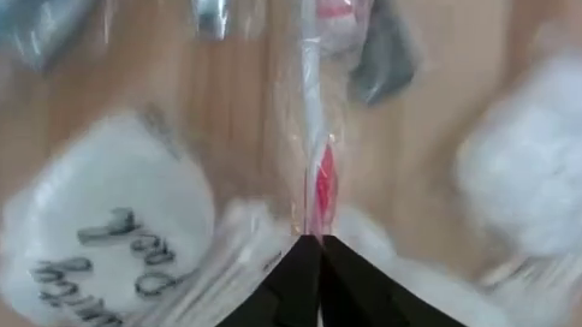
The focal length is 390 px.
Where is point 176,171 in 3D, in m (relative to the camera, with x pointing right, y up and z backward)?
(-0.037, -0.003, -0.126)

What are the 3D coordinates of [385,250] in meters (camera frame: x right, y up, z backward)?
(0.036, -0.034, -0.150)

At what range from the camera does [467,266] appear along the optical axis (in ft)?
0.517

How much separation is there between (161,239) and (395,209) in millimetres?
89

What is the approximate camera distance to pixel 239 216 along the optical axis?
0.454ft

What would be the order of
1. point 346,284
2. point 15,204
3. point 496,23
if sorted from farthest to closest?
point 496,23
point 15,204
point 346,284

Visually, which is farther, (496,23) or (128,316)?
(496,23)

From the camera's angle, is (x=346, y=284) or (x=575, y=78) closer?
(x=346, y=284)

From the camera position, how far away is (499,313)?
0.151 meters

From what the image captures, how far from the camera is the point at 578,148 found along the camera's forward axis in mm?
148

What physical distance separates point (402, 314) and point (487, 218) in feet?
0.356

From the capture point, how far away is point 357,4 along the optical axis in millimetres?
156

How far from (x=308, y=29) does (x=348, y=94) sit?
29mm

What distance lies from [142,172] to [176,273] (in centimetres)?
3.5

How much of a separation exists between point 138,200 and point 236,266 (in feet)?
0.130

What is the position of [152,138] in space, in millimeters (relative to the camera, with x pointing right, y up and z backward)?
(-45, 8, -125)

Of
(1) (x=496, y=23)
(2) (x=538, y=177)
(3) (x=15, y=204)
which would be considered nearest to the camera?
(3) (x=15, y=204)

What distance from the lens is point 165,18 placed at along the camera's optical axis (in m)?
0.145

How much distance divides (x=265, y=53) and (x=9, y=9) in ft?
0.274

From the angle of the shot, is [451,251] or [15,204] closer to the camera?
[15,204]

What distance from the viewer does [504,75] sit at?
167 millimetres

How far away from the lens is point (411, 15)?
161mm

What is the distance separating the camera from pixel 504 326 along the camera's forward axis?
148 mm
